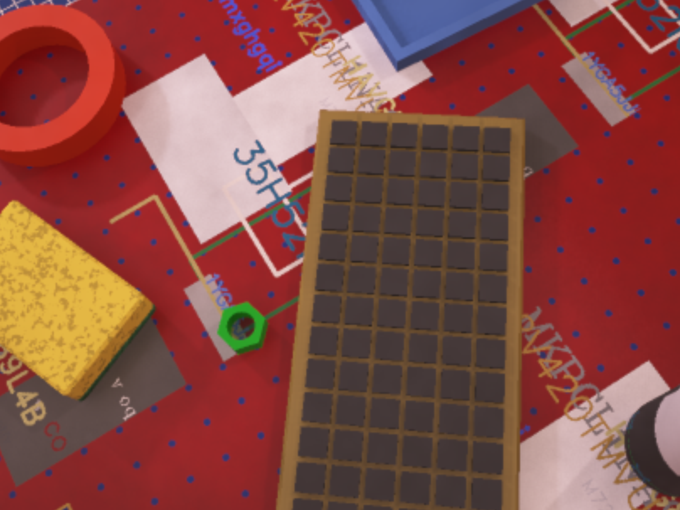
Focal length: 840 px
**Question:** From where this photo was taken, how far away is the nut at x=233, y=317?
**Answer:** 19.8 inches

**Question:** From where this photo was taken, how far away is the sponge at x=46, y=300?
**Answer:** 19.5 inches

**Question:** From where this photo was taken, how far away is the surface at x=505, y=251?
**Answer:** 19.5 inches

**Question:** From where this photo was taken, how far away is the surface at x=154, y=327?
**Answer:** 20.3 inches

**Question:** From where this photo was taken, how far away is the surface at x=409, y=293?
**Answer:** 19.5 inches

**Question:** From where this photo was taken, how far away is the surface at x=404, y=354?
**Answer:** 19.1 inches

